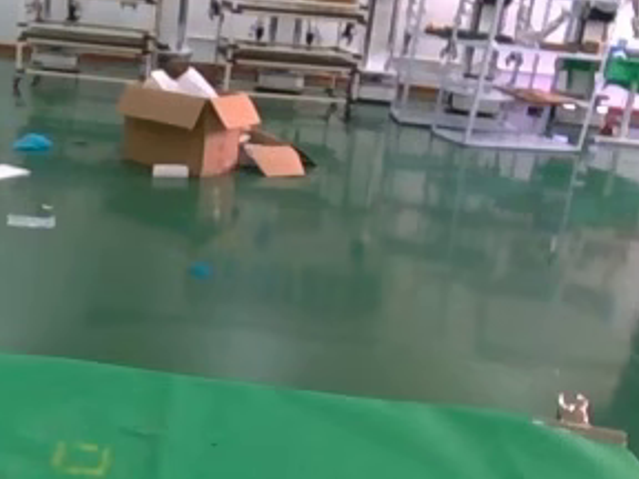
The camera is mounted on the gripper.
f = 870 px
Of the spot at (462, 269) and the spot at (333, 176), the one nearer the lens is the spot at (462, 269).
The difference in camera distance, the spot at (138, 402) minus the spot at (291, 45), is -17.3 feet.
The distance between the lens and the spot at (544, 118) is 18.1 feet.
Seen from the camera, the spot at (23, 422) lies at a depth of 2.1 feet.
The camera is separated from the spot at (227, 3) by 19.4 feet.
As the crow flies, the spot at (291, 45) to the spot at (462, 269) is 9.9 feet.
